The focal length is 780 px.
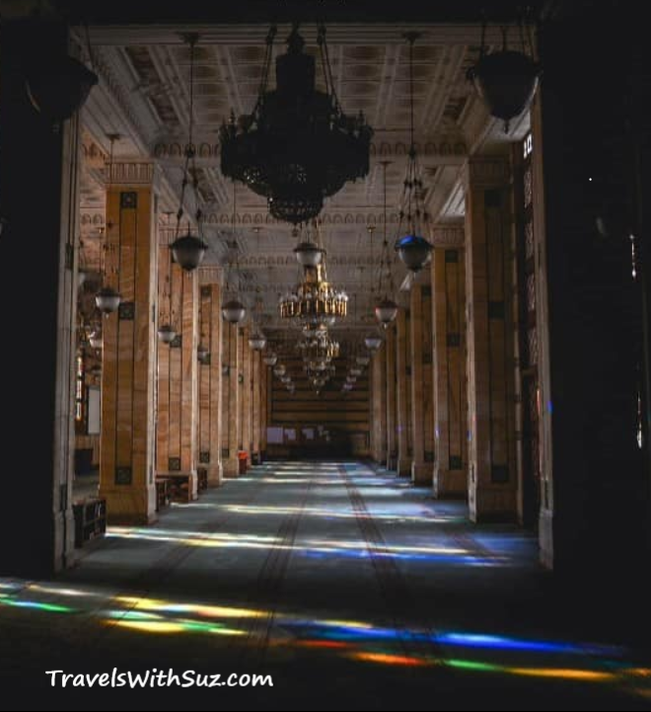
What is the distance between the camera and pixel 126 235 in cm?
1226

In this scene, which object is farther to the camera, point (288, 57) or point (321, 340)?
point (321, 340)

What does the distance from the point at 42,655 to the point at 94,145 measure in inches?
383

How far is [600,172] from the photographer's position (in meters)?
7.69

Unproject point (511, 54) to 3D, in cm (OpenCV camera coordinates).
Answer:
(112, -182, 468)

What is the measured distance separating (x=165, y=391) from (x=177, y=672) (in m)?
12.5

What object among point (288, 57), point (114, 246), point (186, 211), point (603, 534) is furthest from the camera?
point (186, 211)

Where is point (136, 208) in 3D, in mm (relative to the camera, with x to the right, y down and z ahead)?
(-2994, -2330, 12297)

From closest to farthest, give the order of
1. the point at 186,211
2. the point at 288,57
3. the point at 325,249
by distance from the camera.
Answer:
the point at 288,57
the point at 186,211
the point at 325,249

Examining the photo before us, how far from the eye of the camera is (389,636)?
5168mm

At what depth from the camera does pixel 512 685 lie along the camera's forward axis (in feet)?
13.7

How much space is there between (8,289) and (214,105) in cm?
479

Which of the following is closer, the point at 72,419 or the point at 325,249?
the point at 72,419

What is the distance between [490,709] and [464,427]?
39.8 ft

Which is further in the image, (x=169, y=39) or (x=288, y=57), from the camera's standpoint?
(x=169, y=39)

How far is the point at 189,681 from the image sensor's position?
165 inches

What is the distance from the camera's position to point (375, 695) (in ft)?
13.1

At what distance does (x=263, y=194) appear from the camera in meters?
6.19

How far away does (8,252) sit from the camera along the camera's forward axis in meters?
7.85

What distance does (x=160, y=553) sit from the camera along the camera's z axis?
28.9 ft

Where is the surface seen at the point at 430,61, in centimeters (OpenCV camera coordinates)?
(134, -374, 987)

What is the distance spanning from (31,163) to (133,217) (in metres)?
4.29

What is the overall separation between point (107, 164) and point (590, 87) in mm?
7625
